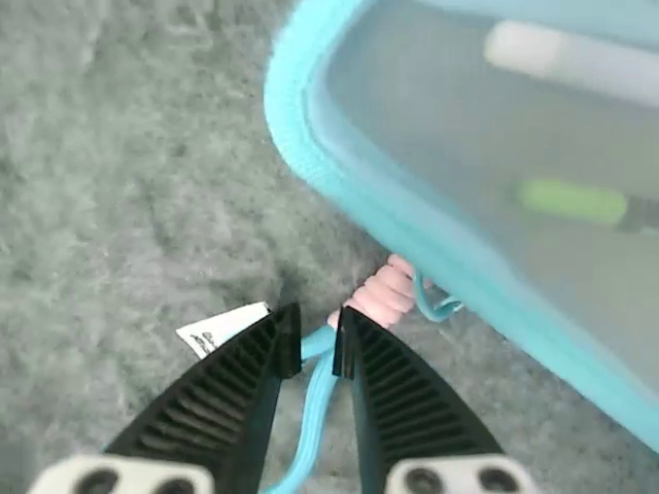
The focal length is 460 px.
* **farther object (pixel x=642, y=128 | the blue strap near x=314, y=402):** the blue strap near x=314, y=402
* **farther object (pixel x=404, y=38 | the white tag near x=221, y=329):** the white tag near x=221, y=329
* **farther object (pixel x=342, y=469 | pixel x=60, y=101):** pixel x=342, y=469
* **range to pixel x=570, y=295:** 14.7 cm
* **pixel x=592, y=94 depth value:** 13.1 cm
